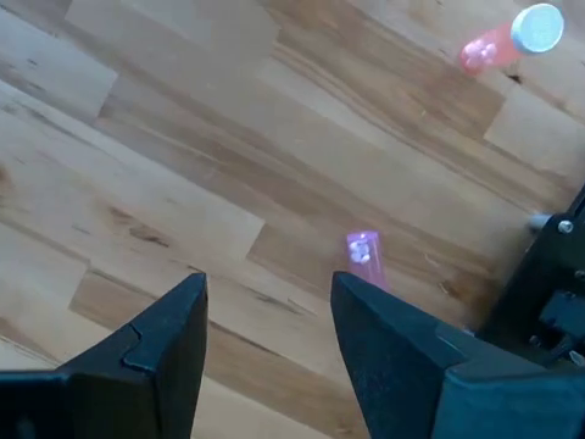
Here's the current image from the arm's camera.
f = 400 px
How much should the hand move up or down, in its own frame, to line up with the pink bottle located at (529, 35)?
1: down by 8 cm 2: up by 8 cm
2
How far is the pink bottle located at (529, 35) beyond where the jaws currently end, along the gripper axis?
1: 9 cm 2: 15 cm
2
Estimate how far the pink bottle located at (529, 35) sits to the left or right of the gripper tips.
1: left by 16 cm 2: right by 16 cm
2
